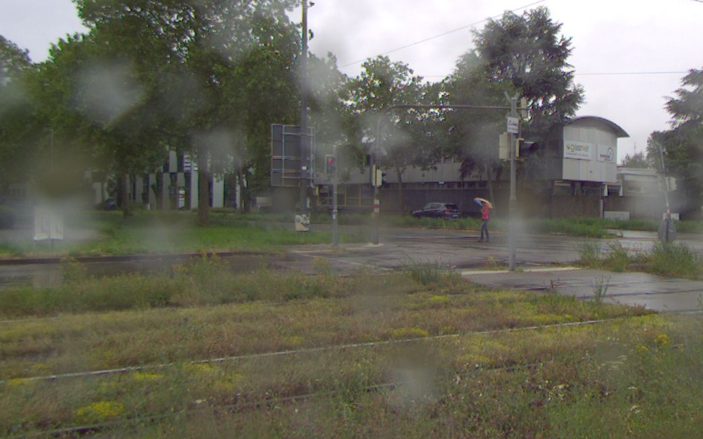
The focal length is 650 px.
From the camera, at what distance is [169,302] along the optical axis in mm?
9327

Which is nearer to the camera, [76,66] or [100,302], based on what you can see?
[100,302]

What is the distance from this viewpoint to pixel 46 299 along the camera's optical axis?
9.28 meters

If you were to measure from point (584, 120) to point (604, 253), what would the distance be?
47484 mm

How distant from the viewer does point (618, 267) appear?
13605 millimetres

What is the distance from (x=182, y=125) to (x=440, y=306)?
34986mm

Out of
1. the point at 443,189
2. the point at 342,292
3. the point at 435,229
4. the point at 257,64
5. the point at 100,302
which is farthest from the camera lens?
the point at 443,189

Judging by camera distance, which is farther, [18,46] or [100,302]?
[18,46]

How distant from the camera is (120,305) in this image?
939 cm

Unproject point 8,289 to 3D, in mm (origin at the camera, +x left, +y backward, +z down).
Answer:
(4462, -9292, 879)

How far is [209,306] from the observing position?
8719mm

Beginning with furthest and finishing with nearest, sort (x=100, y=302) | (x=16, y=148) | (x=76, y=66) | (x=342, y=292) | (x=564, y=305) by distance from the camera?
1. (x=16, y=148)
2. (x=76, y=66)
3. (x=342, y=292)
4. (x=100, y=302)
5. (x=564, y=305)

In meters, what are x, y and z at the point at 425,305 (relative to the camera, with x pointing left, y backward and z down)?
(-0.96, -8.35, 1.06)

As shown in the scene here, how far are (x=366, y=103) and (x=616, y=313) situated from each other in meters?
50.1

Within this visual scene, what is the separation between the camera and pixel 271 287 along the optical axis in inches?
415

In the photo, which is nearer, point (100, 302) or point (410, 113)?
point (100, 302)

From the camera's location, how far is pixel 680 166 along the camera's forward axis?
47.4m

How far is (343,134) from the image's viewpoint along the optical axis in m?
67.7

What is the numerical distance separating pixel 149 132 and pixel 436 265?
1360 inches

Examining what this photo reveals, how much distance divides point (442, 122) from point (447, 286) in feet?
134

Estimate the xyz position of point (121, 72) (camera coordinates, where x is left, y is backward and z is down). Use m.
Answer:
(12.85, -38.75, -8.05)

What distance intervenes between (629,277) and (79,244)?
42.1 feet

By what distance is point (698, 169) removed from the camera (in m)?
47.2
